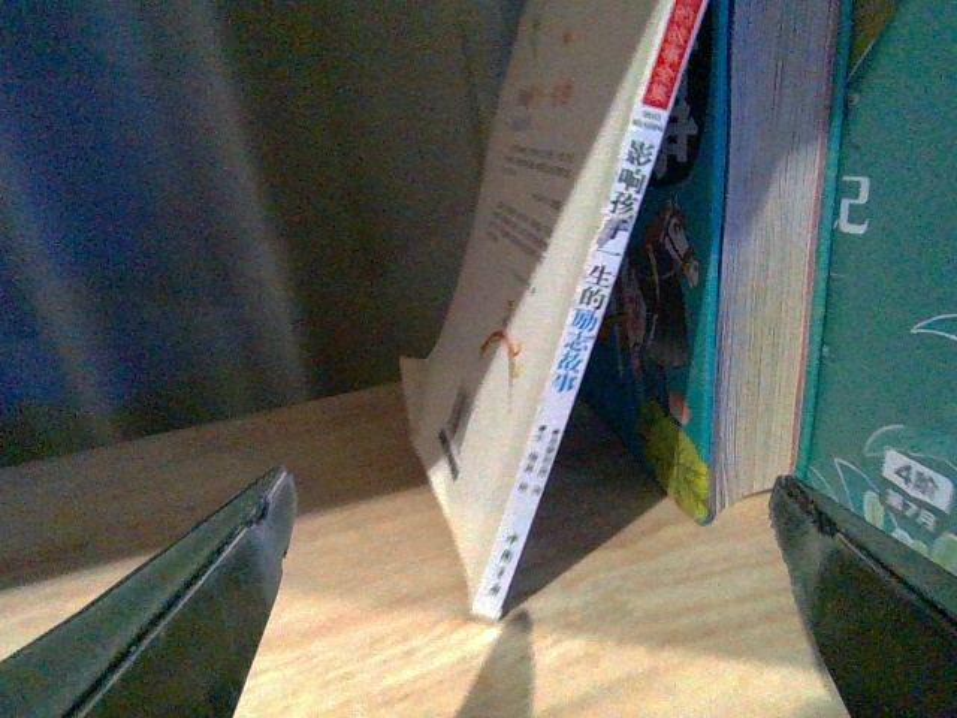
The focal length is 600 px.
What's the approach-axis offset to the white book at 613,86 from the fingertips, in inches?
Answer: 3.1in
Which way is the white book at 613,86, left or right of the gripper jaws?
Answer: right
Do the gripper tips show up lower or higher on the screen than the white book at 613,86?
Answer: lower
